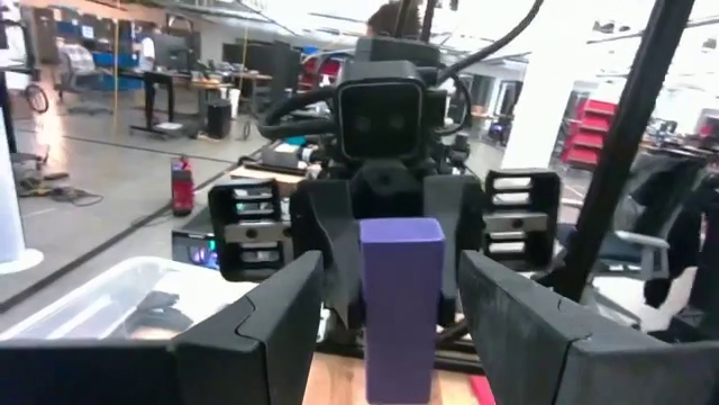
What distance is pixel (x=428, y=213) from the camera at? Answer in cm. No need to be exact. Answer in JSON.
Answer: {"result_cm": 16}
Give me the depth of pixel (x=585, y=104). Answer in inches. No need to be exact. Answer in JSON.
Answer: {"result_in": 192}
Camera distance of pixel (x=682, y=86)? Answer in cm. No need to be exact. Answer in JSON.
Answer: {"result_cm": 425}
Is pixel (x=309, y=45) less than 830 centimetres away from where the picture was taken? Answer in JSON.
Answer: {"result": true}
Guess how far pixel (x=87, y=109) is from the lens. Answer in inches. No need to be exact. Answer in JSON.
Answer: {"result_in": 195}
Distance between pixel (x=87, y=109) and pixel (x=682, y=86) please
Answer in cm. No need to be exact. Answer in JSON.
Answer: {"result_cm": 760}
